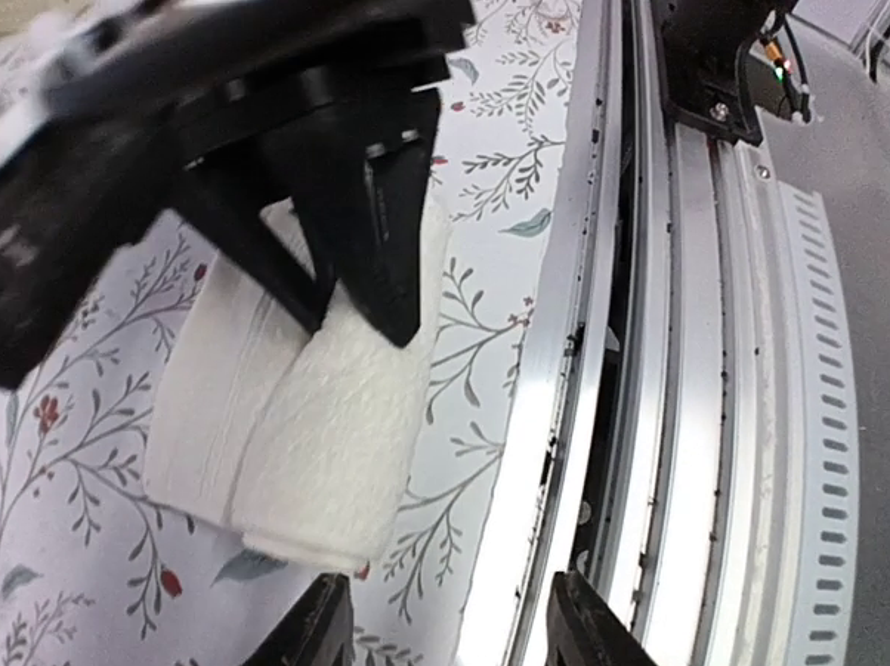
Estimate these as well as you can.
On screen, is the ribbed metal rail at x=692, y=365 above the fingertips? Yes
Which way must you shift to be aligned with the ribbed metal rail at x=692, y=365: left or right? Right
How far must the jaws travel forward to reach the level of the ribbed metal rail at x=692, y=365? 11.2 cm
